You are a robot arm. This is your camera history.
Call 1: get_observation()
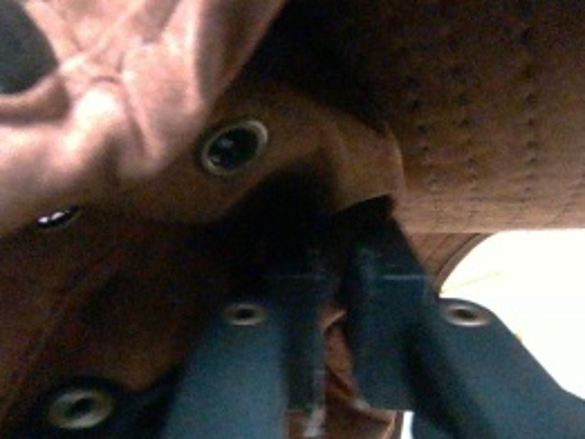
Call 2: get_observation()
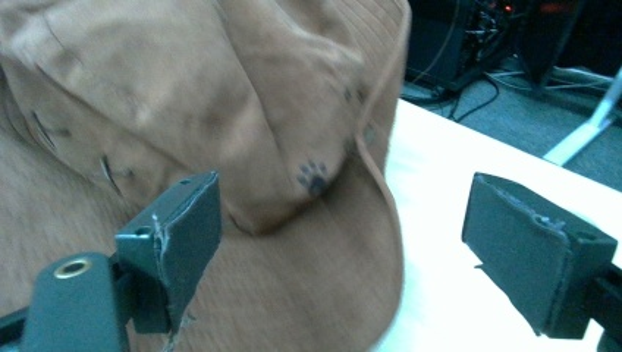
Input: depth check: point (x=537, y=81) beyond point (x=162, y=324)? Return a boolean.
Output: True
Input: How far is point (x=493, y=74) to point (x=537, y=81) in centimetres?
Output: 25.3 centimeters.
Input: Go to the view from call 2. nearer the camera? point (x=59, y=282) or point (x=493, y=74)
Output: Point (x=59, y=282).
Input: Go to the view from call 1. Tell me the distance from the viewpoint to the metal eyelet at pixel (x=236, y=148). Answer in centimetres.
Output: 7.9 centimeters.
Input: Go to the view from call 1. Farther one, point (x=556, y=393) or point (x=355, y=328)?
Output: Point (x=355, y=328).
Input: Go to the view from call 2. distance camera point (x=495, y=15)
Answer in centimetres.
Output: 150.5 centimeters.
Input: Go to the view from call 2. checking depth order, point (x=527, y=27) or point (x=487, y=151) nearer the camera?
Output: Point (x=487, y=151).
